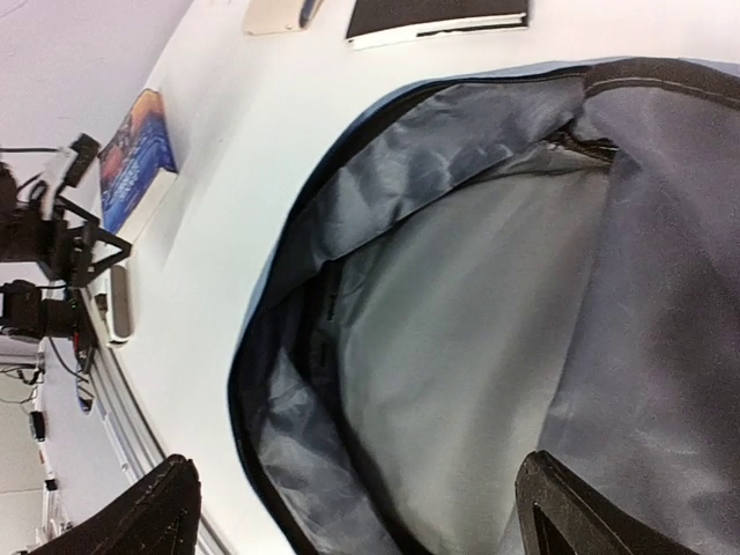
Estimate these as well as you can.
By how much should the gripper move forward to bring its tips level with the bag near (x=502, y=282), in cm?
11.8 cm along the approach axis.
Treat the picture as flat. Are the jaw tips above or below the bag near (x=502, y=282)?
The jaw tips appear below the bag near (x=502, y=282) in the picture.
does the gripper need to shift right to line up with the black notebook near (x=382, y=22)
Yep
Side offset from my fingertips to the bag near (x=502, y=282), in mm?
For the bag near (x=502, y=282): 72 mm to the right.
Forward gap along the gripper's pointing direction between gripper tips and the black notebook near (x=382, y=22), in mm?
272 mm along the approach axis.
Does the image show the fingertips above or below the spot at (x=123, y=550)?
The fingertips appear above the spot at (x=123, y=550) in the image.
